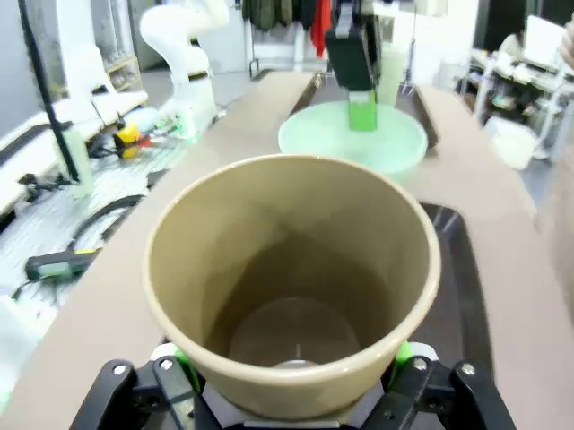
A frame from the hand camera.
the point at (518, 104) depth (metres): 2.30
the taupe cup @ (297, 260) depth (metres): 0.14
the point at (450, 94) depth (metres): 0.85
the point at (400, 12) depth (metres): 3.32
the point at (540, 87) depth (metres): 2.10
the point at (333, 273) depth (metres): 0.14
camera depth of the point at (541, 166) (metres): 2.32
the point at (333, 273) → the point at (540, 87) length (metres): 3.19
